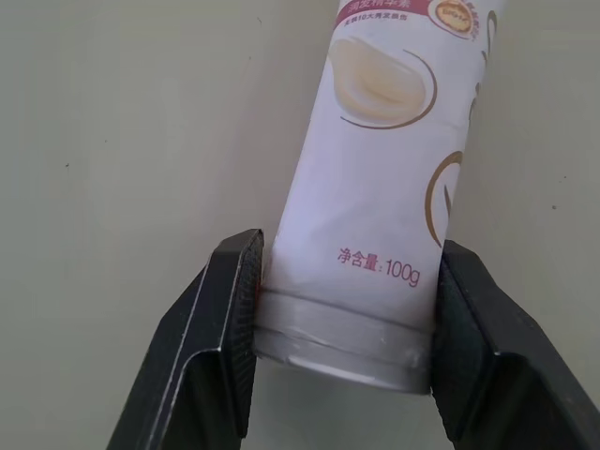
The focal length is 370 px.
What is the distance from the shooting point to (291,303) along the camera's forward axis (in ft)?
0.249

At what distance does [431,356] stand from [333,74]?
0.070 metres

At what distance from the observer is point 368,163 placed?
82 millimetres

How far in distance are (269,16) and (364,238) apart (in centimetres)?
10.2

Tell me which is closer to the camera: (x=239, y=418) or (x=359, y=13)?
(x=239, y=418)

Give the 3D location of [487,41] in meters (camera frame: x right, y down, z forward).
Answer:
(0.050, -0.047, 0.095)

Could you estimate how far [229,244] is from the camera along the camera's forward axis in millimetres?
83

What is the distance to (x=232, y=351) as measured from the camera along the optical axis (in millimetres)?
62

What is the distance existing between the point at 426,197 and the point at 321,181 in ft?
0.076

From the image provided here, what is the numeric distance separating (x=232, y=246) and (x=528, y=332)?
0.189 ft

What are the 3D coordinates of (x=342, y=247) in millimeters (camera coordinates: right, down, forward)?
(10, 5, 76)

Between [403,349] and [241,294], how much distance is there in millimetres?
33

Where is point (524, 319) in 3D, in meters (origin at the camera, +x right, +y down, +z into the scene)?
(0.039, 0.016, 0.063)

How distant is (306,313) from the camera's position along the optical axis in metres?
0.074

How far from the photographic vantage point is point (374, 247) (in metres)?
0.076

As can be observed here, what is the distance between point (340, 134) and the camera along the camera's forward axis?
0.284 ft

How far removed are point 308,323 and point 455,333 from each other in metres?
0.027

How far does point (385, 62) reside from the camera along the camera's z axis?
0.290ft

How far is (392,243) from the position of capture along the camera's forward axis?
0.249 feet

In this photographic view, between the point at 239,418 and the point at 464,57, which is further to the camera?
the point at 464,57
